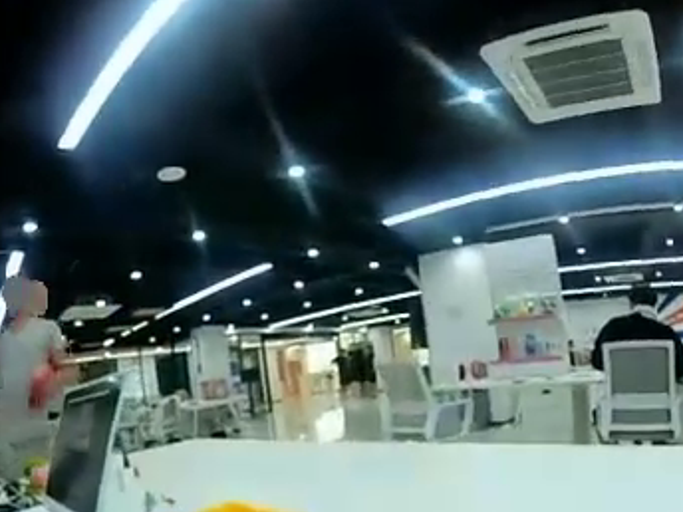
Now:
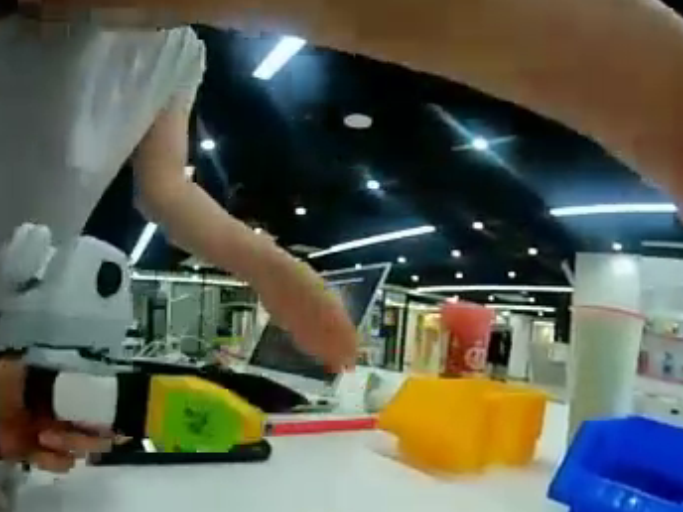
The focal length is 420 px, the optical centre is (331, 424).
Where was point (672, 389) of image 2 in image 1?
[539, 369]
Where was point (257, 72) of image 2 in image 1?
[63, 141]
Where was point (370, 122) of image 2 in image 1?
[183, 172]
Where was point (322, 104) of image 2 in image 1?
[133, 162]
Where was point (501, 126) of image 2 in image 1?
[318, 148]
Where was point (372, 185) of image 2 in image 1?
[198, 236]
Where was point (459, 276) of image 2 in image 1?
[308, 305]
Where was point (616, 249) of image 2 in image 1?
[457, 242]
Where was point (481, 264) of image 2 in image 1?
[326, 289]
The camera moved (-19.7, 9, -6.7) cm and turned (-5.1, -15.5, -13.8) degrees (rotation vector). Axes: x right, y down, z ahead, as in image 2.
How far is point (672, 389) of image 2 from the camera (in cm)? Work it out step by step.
Match in image 1: (539, 369)
Lens distortion: too large to triangulate
Depth by eye ≈ 279.5 cm
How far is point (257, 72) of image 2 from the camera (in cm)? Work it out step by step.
Match in image 1: (63, 141)
Lens distortion: too large to triangulate
Depth by eye ≈ 190.3 cm
